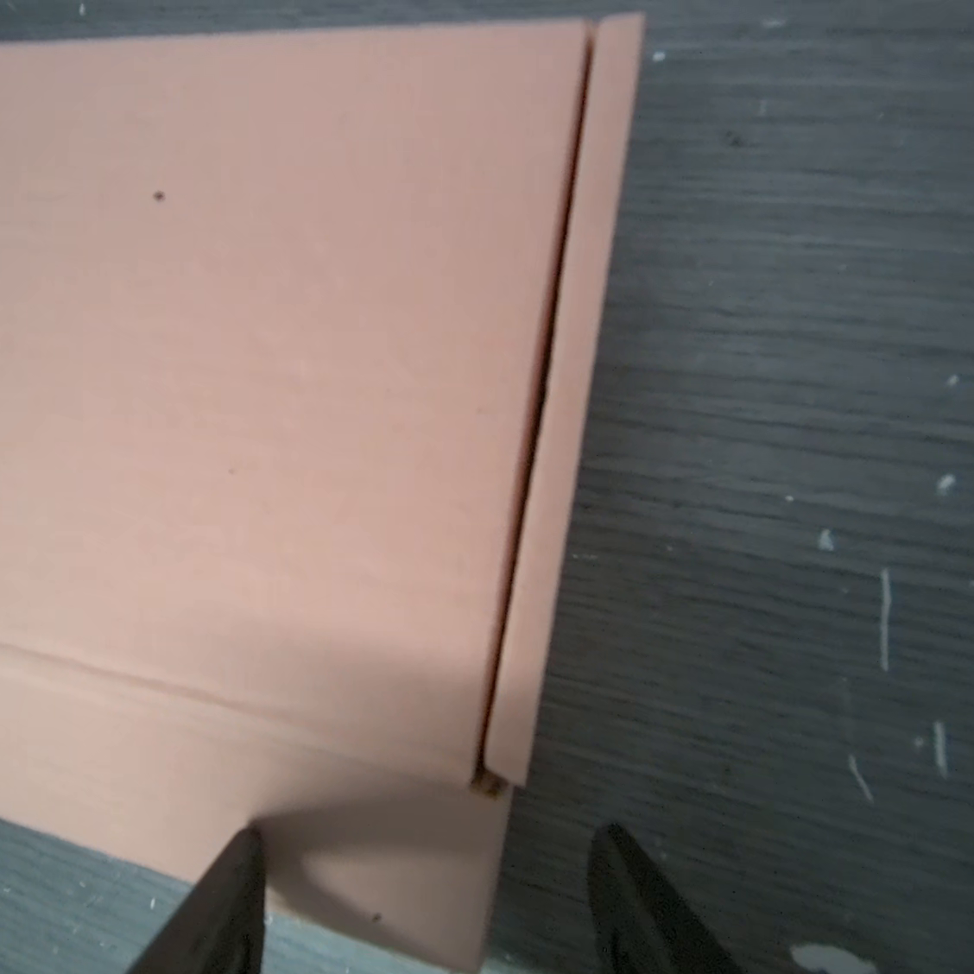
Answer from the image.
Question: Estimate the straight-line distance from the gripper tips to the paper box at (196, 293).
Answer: The gap is 9.3 centimetres.

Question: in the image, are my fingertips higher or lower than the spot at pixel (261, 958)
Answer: In the image, the fingertips appear higher than the spot at pixel (261, 958).

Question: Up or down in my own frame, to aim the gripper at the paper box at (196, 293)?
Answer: It's up in the gripper's frame.

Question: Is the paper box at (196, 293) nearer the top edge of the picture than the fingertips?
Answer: Yes.

